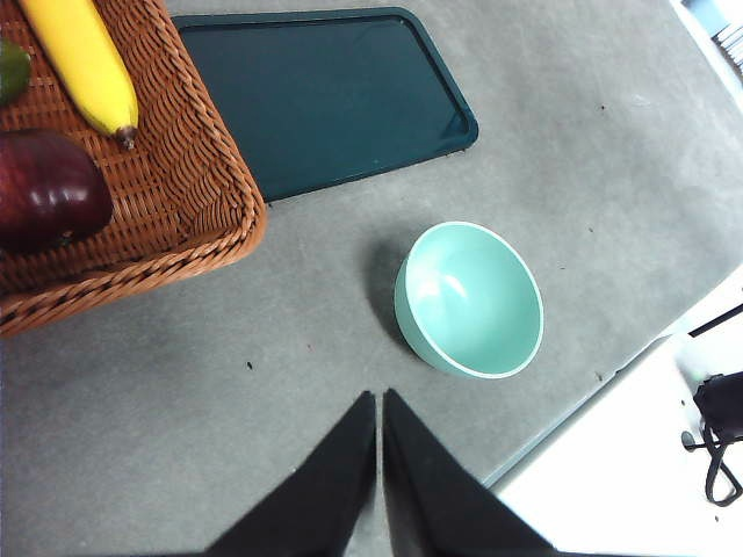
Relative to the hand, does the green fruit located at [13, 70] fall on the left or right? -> left
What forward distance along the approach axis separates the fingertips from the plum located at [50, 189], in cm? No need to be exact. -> 16cm
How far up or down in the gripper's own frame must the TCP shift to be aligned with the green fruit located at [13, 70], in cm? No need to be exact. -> up by 8cm
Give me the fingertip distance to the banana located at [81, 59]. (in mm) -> 309mm
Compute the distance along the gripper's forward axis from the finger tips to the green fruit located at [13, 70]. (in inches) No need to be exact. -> 8in
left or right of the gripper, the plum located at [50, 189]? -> left
